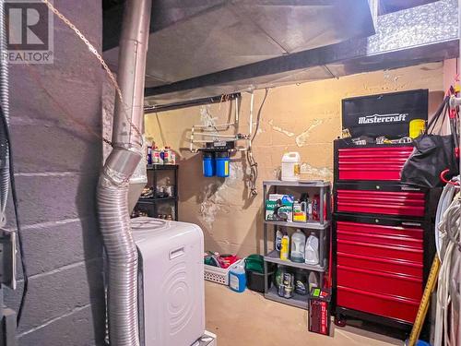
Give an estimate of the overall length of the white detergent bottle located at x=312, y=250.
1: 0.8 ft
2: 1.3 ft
1: 0.8 ft
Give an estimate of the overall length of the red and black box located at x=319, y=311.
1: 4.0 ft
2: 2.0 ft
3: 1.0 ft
3: 1.0 ft
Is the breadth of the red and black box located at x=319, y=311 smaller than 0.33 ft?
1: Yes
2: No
2: No
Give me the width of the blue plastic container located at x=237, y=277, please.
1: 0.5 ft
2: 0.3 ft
1: 0.5 ft
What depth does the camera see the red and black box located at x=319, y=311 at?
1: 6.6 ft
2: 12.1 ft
1: 6.6 ft
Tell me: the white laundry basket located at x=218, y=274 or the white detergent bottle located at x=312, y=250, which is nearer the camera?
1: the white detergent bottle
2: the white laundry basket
1: the white detergent bottle
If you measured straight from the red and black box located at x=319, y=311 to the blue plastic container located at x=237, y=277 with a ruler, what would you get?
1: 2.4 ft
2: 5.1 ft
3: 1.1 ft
1: 2.4 ft
